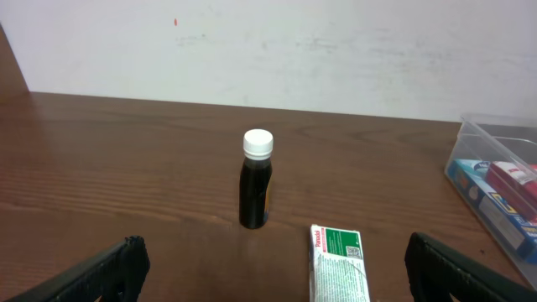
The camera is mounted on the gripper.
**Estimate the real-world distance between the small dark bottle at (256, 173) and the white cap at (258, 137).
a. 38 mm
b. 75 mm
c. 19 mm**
a. 38 mm

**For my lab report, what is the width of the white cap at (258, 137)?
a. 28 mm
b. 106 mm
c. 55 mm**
a. 28 mm

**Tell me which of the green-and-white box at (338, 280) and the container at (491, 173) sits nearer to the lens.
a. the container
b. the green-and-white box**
b. the green-and-white box

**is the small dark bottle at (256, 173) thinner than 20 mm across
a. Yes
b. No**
b. No

